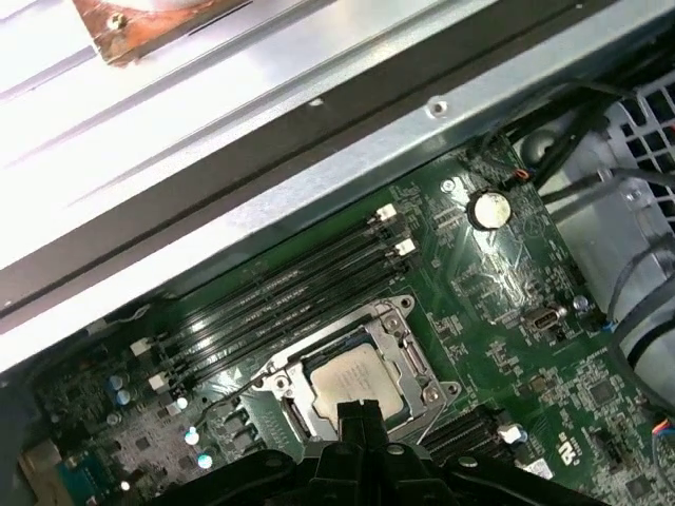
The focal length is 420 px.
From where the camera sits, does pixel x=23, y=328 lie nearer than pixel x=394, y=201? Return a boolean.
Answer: true
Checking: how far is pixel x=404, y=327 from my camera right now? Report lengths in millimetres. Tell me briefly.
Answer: The range from the camera to pixel x=404, y=327 is 231 millimetres.
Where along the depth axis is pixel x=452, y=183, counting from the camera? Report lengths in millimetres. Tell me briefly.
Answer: The depth of pixel x=452, y=183 is 234 millimetres.
